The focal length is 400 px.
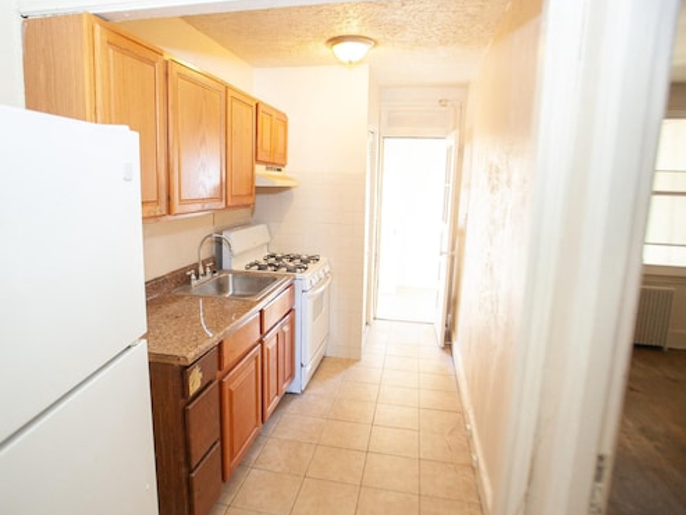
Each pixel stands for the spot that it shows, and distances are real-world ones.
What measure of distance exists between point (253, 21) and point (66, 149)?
6.54ft

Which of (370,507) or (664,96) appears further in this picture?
(370,507)

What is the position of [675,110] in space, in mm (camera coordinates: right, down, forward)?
(3199, -1415, 3932)

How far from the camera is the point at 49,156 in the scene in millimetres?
812

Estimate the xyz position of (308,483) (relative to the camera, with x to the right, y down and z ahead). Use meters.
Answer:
(-0.19, 1.24, 2.21)

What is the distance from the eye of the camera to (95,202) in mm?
949

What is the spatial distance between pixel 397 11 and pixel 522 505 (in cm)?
242

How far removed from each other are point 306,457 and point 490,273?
1552 mm

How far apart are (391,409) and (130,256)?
7.83ft

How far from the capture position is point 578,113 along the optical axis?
1.04 meters

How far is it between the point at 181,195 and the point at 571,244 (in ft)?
5.67

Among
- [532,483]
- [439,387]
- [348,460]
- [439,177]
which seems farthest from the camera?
[439,177]

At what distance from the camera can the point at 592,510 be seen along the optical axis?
105 cm

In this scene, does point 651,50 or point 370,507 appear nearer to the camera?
point 651,50

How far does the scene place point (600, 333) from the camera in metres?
0.96

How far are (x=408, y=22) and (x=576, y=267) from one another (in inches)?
81.7

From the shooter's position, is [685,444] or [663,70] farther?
[685,444]

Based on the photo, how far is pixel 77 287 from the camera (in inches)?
35.3

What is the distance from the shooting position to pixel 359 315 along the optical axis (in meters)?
3.75

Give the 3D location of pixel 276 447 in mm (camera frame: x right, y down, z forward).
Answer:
(-419, 1183, 2503)

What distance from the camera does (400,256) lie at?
6410 millimetres

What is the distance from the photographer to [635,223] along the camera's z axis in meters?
0.92

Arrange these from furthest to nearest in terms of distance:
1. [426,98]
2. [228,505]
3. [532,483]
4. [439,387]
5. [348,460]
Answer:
[426,98]
[439,387]
[348,460]
[228,505]
[532,483]
